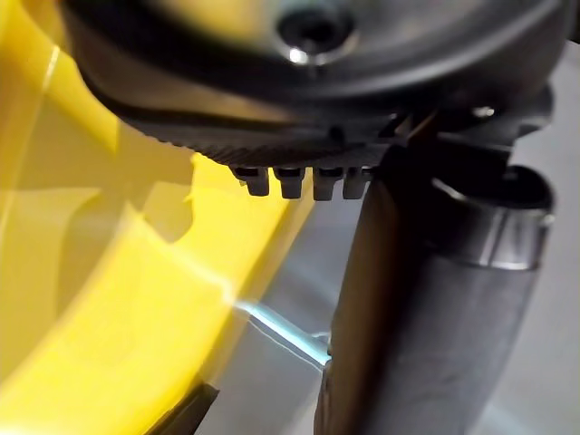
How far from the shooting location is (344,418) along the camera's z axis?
6.8 centimetres

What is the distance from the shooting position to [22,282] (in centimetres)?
11.2

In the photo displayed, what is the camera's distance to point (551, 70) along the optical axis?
0.05 metres

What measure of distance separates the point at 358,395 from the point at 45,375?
0.557ft

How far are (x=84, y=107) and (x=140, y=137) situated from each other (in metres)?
0.02

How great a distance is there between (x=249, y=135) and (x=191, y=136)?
15mm

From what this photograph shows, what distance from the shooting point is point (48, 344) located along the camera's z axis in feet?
0.44

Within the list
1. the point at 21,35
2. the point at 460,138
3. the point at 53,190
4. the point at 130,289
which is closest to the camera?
the point at 460,138

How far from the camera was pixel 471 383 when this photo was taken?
0.05m

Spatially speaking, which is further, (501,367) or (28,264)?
(28,264)

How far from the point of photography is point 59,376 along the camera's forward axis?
0.15 meters

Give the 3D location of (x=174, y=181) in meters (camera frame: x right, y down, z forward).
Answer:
(-0.073, -0.029, 0.154)

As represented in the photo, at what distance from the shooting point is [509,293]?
1.81 inches

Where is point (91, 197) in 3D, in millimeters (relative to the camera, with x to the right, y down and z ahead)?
(-95, -16, 122)

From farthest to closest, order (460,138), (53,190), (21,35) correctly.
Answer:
(53,190), (21,35), (460,138)

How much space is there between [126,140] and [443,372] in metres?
0.14

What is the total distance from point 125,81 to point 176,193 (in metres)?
0.12

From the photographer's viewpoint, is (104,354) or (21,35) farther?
(104,354)

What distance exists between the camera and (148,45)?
4.1cm

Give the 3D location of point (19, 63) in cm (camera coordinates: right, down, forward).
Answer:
(-9.1, -5.4, 8.4)

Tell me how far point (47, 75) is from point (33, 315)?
103 mm

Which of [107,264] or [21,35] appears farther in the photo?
[107,264]

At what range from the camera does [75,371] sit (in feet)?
0.51
